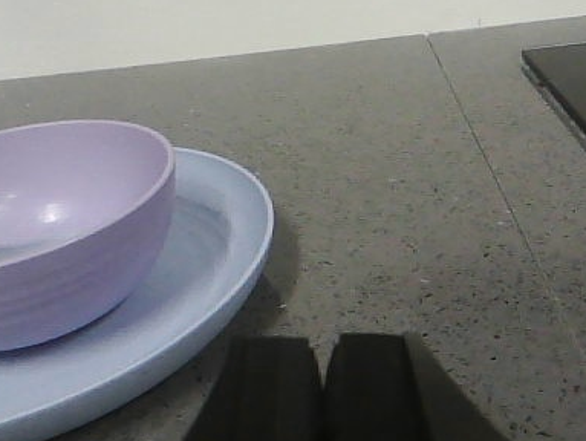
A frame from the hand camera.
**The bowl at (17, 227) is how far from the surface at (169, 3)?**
13.8 inches

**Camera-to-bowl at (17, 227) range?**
14.2 inches

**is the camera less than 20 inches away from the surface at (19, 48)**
No

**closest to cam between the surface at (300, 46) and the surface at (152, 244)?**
The surface at (152, 244)

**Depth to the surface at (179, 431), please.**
10.1 inches

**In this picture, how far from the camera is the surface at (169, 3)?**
25.7 inches

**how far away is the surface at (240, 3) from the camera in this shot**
25.6 inches

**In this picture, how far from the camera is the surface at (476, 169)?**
15.7 inches

